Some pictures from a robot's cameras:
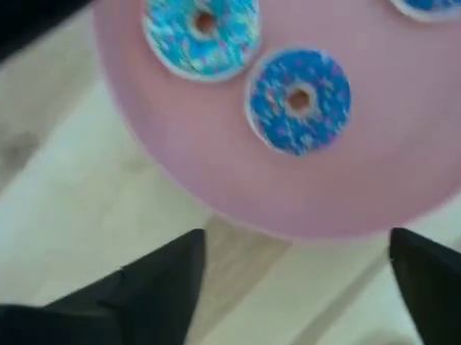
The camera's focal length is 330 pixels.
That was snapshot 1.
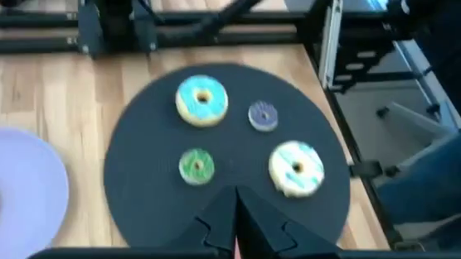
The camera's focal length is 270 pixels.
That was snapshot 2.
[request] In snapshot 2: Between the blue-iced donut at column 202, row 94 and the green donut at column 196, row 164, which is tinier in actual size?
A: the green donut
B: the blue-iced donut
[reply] A: the green donut
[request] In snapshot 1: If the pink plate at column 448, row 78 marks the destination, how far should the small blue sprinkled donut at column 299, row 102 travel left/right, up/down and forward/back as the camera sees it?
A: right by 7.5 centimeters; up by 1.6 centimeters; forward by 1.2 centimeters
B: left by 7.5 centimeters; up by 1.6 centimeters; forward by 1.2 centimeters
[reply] A: right by 7.5 centimeters; up by 1.6 centimeters; forward by 1.2 centimeters
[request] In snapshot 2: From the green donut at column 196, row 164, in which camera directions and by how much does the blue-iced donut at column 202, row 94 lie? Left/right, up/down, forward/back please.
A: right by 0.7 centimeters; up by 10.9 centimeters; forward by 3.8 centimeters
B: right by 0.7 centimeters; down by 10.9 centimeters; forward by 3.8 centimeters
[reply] A: right by 0.7 centimeters; up by 10.9 centimeters; forward by 3.8 centimeters
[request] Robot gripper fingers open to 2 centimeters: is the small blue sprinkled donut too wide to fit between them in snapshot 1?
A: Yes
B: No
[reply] A: Yes
